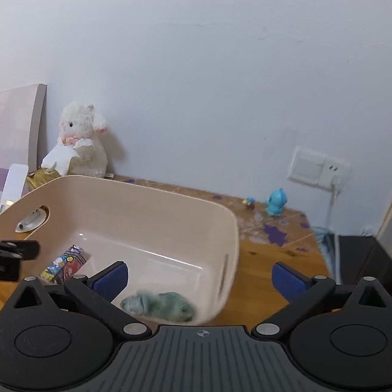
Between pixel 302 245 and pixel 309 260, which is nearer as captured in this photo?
pixel 309 260

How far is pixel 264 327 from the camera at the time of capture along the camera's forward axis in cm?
5.6

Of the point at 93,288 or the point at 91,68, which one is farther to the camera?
the point at 91,68

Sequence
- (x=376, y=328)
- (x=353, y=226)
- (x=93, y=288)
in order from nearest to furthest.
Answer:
(x=376, y=328) → (x=93, y=288) → (x=353, y=226)

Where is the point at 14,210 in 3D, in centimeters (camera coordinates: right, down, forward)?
(-25.4, 1.4, 24.0)

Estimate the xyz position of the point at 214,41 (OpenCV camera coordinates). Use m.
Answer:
(0.043, -0.385, 0.465)

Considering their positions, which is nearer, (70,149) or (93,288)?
(93,288)

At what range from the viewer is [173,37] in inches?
18.61

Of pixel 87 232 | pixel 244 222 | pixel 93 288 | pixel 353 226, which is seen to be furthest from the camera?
pixel 353 226

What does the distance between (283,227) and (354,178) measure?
0.282 meters

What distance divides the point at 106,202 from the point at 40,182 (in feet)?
0.756

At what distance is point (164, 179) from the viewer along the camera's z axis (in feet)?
2.108

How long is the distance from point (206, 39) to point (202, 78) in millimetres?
109

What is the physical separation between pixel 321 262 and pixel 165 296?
0.338 meters

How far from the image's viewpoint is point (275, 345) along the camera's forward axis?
47 mm

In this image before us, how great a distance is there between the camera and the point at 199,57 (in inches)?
19.19

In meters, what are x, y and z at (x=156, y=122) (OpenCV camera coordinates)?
(-0.106, -0.198, 0.577)

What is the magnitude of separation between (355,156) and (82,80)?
816 mm

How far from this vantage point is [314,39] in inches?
16.10

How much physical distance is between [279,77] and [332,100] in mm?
149

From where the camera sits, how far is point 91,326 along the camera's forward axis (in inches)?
2.06

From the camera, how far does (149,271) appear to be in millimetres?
334

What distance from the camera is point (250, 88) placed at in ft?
1.644
